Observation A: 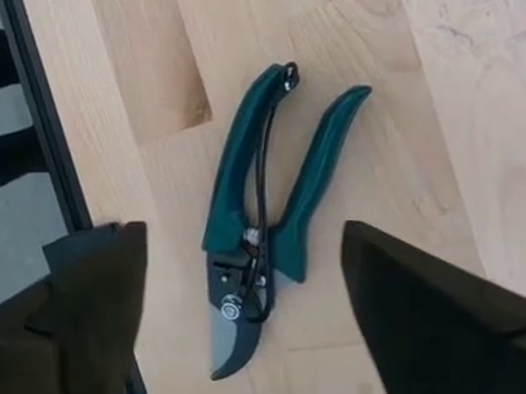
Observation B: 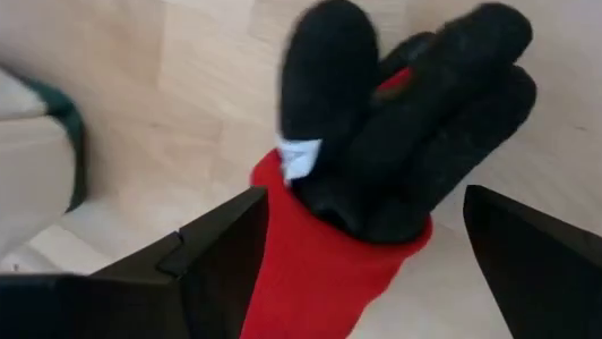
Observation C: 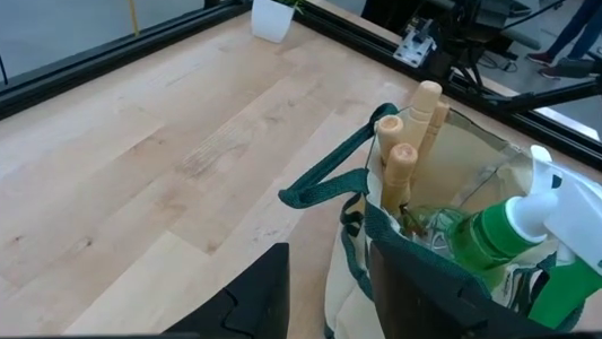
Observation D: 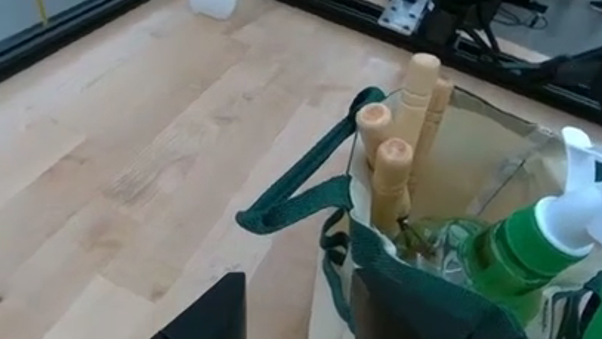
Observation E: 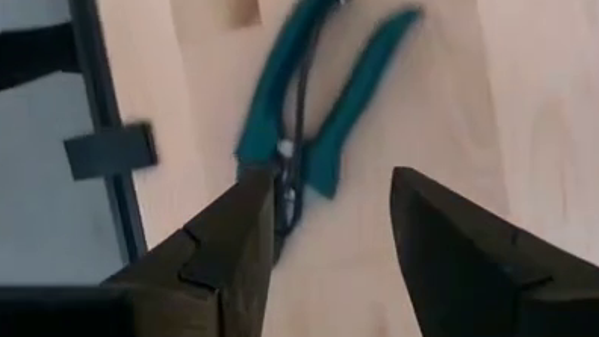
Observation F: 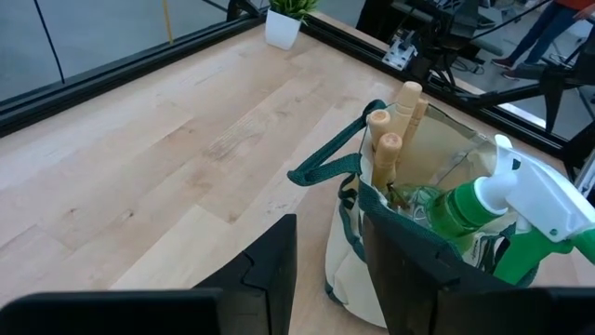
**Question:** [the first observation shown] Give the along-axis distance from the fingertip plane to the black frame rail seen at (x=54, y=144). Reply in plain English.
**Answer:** Counting only the direction the gripper points, the black frame rail seen at (x=54, y=144) is ahead of the jaw tips by 16.5 centimeters.

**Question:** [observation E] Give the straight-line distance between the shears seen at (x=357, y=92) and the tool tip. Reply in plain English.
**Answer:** The separation between the fingertips and the shears seen at (x=357, y=92) measures 9.6 centimeters.

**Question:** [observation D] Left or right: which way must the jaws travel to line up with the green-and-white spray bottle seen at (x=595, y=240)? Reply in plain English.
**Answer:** To center on the green-and-white spray bottle seen at (x=595, y=240), the arm must translate right.

